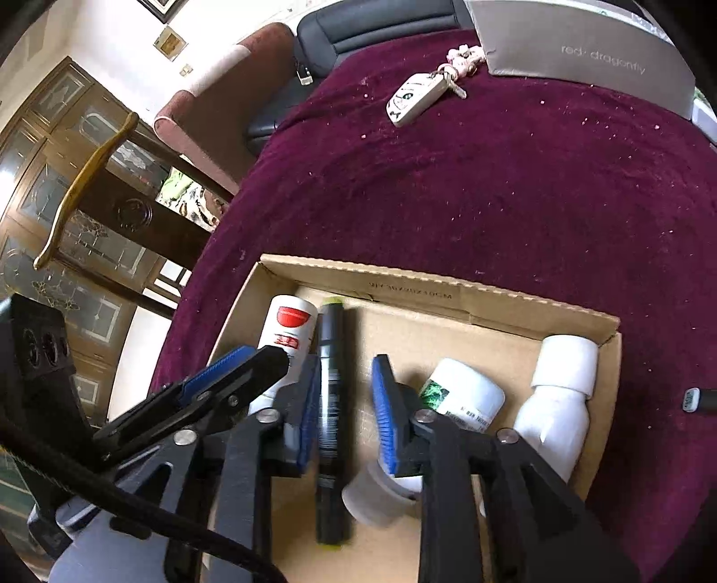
depth at the spot at pixel x=456, y=346: 12.9 centimeters
depth at the spot at pixel x=291, y=310: 15.3 centimeters
depth at the spot at pixel x=406, y=164: 19.8 centimeters
